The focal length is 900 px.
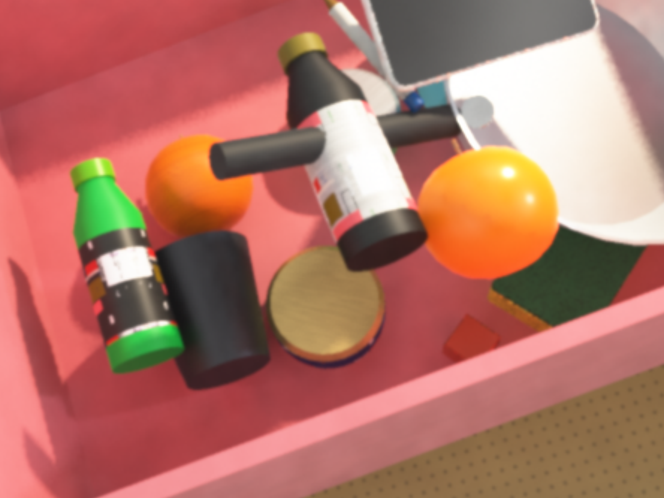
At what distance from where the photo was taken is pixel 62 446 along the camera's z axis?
0.608 meters

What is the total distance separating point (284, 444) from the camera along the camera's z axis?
0.432 m

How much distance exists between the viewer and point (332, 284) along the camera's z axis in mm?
646

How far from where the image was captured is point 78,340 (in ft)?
2.238

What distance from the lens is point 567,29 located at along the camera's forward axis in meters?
0.574

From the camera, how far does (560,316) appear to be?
2.066 feet

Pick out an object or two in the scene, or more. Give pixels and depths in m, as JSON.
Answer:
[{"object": "coin", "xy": [477, 111], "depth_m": 0.570}, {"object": "pen", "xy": [367, 47], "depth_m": 0.559}, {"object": "cup", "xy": [214, 308], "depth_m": 0.601}]

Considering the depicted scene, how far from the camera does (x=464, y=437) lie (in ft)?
2.106
